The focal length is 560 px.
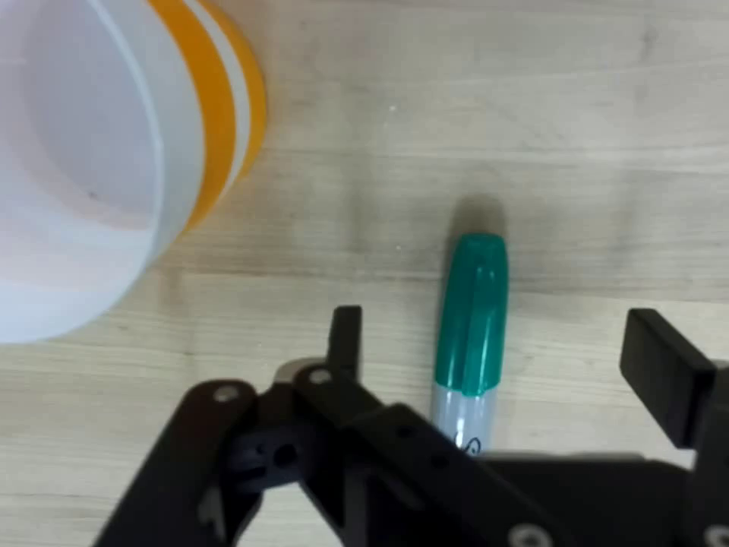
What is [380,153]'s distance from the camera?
170mm

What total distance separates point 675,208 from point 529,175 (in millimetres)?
47

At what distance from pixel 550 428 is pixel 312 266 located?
10.5 cm

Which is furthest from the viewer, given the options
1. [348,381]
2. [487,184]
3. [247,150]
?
[487,184]

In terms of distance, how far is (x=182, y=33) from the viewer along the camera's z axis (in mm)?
112

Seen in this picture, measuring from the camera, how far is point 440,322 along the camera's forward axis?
0.189 metres

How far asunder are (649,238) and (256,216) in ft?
0.412

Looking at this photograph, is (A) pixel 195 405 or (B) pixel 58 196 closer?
(A) pixel 195 405

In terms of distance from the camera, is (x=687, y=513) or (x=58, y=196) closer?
(x=687, y=513)

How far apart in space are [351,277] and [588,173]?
0.268ft

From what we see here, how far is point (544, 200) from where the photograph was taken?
6.73 inches

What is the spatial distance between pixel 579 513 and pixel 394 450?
29 millimetres

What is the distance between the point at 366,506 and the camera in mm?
101

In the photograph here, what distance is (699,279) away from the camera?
0.176 meters

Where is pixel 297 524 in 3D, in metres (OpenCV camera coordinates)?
(-0.027, 0.102, 0.228)

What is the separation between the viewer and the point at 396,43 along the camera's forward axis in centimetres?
15.8

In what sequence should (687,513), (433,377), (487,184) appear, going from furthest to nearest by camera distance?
(433,377) → (487,184) → (687,513)

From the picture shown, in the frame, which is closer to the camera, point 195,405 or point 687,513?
point 687,513

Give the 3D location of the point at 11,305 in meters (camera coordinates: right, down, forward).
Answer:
(-0.070, 0.006, 0.114)

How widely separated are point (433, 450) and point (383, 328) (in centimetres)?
10.4

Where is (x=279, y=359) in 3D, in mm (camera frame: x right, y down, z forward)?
(-30, 31, 199)

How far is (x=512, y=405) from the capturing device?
19.9 centimetres

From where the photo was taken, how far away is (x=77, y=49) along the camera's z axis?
157mm
